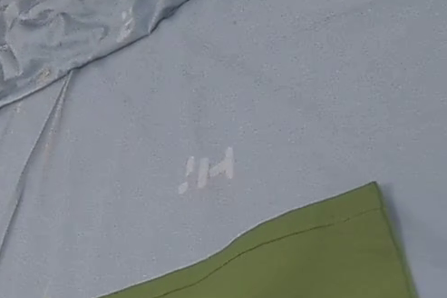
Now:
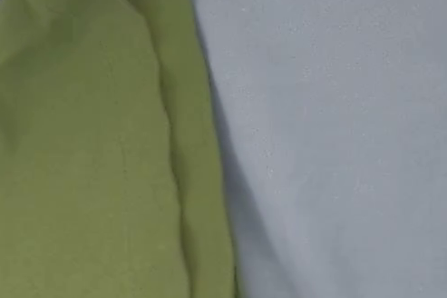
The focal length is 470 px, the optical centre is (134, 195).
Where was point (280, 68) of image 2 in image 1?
out of view
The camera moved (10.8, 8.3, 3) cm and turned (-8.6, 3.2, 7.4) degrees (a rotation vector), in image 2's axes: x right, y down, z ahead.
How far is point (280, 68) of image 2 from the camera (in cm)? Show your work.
Same point in image 1: out of view, so can't triangulate
Estimated depth ≈ 11.6 cm
